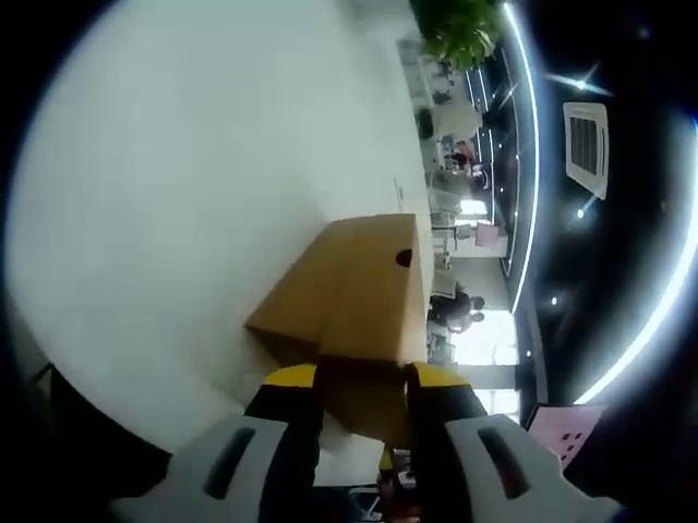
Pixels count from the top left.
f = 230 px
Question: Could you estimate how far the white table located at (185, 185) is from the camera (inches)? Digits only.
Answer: 3.8

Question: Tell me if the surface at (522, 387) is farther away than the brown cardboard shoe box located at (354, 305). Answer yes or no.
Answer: yes

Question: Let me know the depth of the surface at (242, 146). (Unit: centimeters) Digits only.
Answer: 13.2

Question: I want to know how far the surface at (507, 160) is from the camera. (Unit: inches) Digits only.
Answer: 177.3

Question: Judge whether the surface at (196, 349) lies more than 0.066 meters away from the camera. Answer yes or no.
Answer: yes

